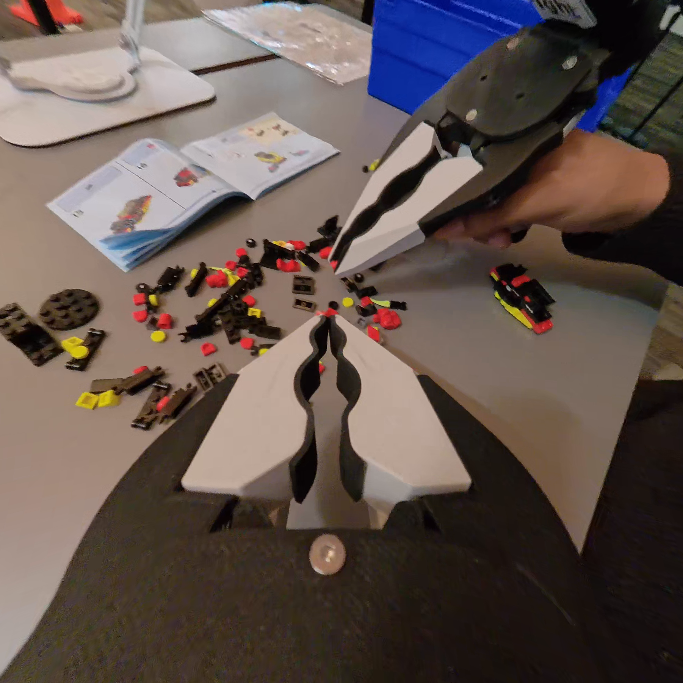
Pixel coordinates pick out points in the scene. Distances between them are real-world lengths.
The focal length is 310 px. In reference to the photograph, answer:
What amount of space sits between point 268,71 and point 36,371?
483 millimetres

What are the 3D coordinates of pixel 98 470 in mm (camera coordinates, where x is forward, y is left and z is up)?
(154, 126, -68)

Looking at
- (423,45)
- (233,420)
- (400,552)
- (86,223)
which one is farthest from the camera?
(423,45)

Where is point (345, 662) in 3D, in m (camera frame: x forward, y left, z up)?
(0.039, 0.000, -0.042)

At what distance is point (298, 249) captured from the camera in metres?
0.259

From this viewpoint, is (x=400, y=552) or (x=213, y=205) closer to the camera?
(x=400, y=552)

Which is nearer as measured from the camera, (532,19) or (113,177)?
(113,177)

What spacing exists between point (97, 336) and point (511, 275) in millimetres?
305

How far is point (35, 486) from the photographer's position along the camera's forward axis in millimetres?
146

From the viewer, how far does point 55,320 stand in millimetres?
190

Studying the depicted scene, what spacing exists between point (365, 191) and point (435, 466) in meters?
0.185

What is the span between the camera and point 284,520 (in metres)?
0.150

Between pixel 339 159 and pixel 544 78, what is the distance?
0.230 metres

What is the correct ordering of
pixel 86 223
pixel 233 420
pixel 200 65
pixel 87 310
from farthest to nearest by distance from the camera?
pixel 200 65 → pixel 86 223 → pixel 87 310 → pixel 233 420

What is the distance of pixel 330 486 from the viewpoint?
168 millimetres

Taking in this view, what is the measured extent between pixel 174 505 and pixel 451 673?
53 millimetres

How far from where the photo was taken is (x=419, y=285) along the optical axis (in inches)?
10.28

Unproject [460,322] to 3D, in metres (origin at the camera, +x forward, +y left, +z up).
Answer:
(0.246, -0.094, 0.014)

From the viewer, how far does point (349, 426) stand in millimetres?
78

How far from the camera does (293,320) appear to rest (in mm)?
222

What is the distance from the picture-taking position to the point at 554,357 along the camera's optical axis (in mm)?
241

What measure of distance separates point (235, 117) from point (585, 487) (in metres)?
0.477

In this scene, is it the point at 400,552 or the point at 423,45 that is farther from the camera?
the point at 423,45
